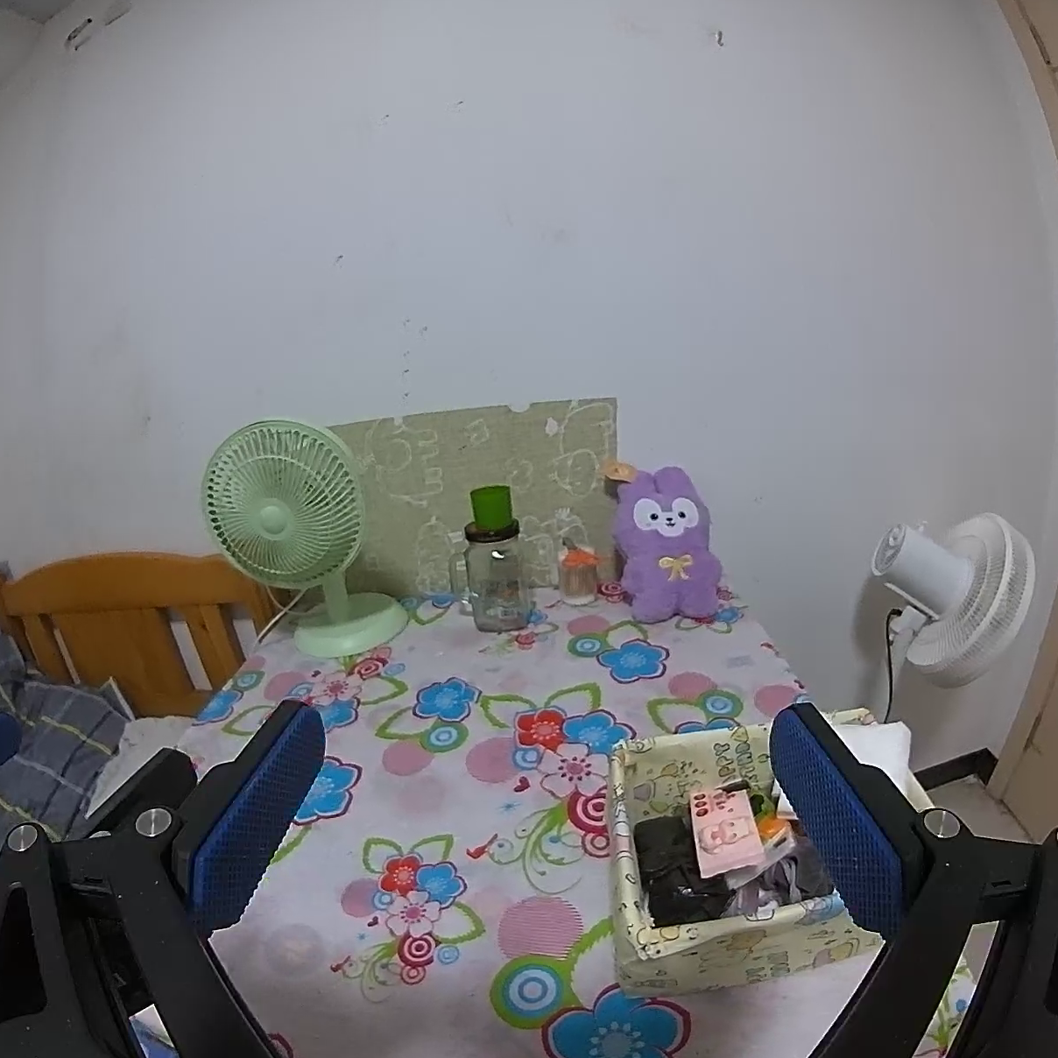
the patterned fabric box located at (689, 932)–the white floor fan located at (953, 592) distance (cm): 71.3
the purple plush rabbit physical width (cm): 12.9
